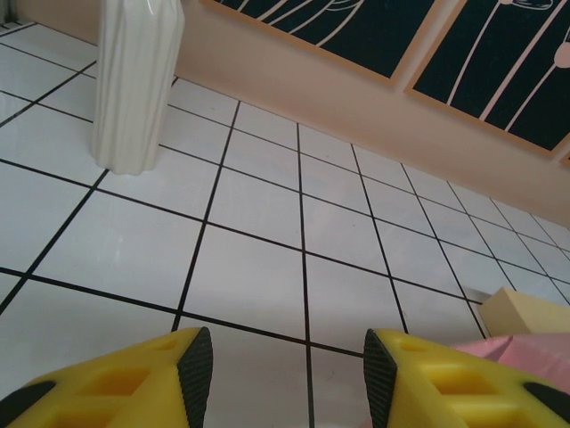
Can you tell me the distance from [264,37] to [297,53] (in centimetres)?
5.5

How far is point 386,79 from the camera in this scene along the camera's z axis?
0.57 meters

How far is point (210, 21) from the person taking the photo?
524 mm

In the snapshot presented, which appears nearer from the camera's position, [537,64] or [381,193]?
[381,193]

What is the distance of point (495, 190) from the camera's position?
2.292 feet

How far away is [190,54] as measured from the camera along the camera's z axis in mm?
551

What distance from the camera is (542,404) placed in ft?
0.19

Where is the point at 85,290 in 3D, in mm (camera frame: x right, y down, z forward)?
(-132, 49, 233)

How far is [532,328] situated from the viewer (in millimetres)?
326

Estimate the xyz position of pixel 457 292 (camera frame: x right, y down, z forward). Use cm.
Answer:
(19.7, 8.7, 39.5)

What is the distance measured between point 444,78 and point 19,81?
58.8 cm

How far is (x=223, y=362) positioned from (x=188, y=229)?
12.3 cm

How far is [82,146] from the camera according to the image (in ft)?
1.10

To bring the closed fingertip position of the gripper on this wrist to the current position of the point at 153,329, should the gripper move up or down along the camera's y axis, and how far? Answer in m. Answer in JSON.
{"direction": "down", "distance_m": 0.041}

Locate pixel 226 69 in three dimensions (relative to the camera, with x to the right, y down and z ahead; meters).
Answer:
(-0.091, -0.235, 0.565)

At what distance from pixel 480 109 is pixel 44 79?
64.6cm

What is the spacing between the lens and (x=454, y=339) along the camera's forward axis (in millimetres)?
336

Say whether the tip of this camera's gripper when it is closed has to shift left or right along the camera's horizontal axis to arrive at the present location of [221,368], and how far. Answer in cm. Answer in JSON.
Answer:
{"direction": "left", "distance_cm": 4.2}

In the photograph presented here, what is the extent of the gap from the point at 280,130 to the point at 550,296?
0.44 metres

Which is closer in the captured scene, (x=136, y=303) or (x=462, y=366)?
(x=462, y=366)

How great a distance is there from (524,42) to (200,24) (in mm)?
496

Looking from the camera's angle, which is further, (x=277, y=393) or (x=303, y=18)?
(x=303, y=18)

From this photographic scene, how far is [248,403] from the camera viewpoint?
21.9cm

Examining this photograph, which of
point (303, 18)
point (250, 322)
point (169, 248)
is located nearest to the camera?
point (250, 322)

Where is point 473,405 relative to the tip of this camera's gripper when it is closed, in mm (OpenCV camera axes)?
(30, -3, -37)

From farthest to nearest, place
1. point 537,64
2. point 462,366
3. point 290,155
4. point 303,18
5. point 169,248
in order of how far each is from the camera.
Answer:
point 537,64
point 303,18
point 290,155
point 169,248
point 462,366

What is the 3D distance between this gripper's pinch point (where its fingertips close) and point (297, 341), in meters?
0.18
